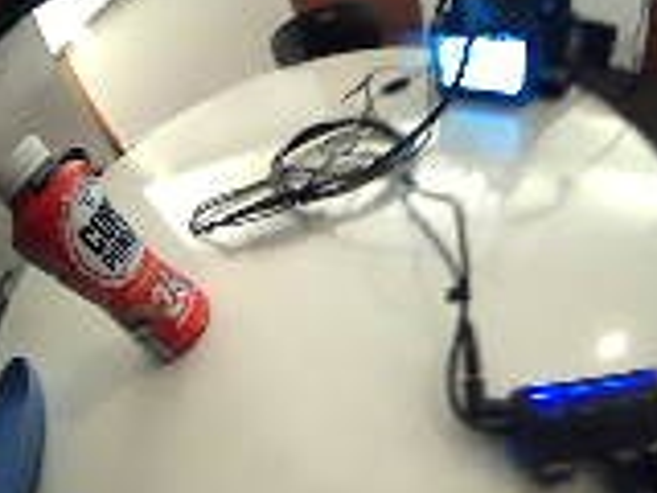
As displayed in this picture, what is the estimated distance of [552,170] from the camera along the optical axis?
0.793 feet

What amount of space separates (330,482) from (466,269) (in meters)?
0.152

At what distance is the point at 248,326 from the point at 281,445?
0.095m

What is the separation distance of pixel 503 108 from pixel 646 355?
1.100 feet

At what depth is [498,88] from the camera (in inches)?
13.27

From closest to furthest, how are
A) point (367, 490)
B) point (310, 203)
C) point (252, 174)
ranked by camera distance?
point (367, 490), point (310, 203), point (252, 174)

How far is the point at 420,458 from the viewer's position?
0.410 ft

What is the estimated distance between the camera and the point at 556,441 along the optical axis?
8.9 cm

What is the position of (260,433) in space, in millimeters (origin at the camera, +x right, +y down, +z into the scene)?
(-45, 109, 164)

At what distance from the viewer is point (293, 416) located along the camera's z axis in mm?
165

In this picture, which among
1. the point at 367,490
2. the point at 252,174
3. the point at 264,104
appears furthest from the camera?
the point at 264,104

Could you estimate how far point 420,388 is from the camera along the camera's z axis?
0.497ft

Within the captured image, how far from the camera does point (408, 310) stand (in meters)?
0.190

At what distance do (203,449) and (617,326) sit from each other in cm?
27.5

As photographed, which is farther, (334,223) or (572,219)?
(334,223)

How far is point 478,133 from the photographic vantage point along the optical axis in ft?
1.033

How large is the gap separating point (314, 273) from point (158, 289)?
116 mm

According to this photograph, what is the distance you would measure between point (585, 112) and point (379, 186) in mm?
293

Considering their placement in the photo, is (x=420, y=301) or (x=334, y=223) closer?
(x=420, y=301)

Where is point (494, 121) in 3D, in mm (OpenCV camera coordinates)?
(185, -156, 326)

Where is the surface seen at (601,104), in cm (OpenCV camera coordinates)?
(35.2, -22.1, 31.1)

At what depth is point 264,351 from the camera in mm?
206
